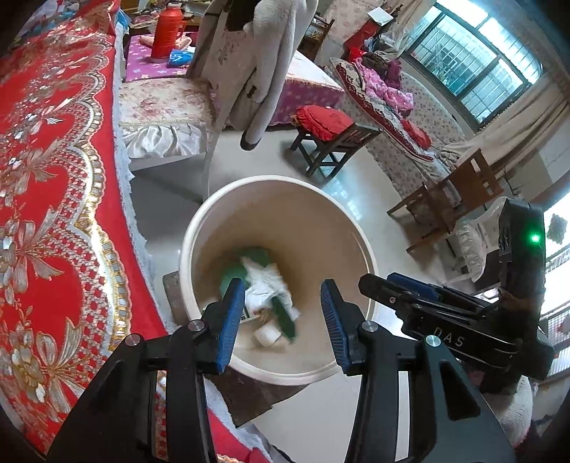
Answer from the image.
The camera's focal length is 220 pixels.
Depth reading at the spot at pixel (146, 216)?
34 inches
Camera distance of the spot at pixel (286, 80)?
44 inches
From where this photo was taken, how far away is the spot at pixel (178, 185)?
40 inches
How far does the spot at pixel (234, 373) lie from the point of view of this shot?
15 inches
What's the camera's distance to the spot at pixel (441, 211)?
51 inches
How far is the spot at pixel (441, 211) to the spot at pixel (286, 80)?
54 inches
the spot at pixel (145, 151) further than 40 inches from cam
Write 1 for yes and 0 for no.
0
